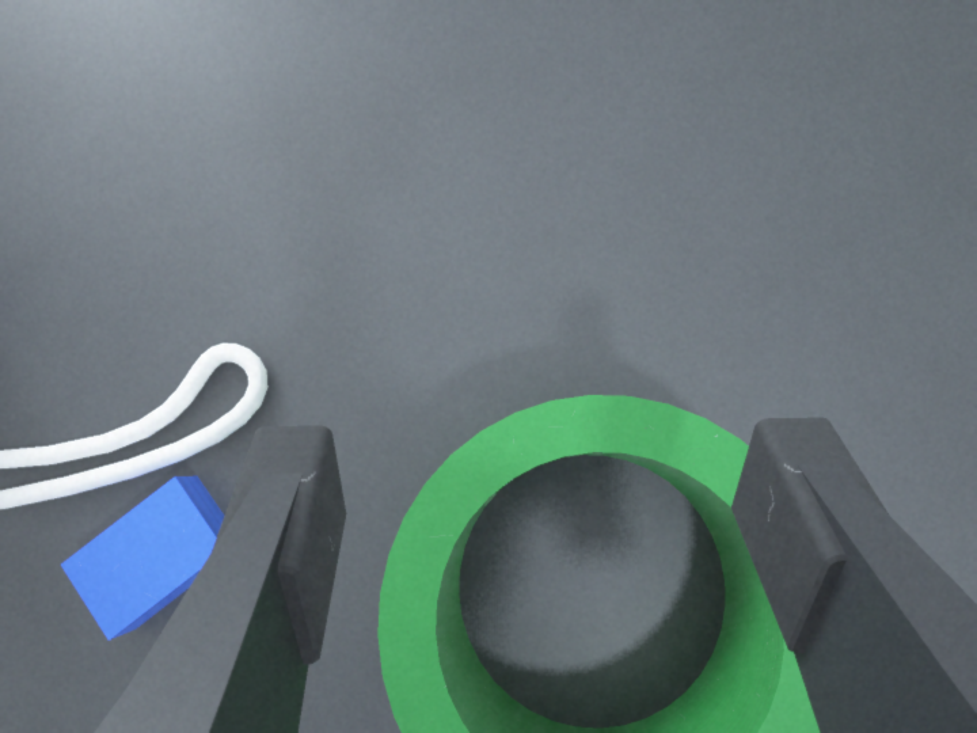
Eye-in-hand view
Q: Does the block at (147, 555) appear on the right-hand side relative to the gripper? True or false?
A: false
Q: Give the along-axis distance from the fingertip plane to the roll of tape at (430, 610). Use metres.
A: roughly 0.02 metres
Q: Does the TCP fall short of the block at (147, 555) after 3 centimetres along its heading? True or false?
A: true
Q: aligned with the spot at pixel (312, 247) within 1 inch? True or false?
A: false
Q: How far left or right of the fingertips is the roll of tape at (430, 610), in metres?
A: 0.02 metres to the left
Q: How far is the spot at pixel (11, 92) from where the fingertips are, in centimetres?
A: roughly 24 centimetres
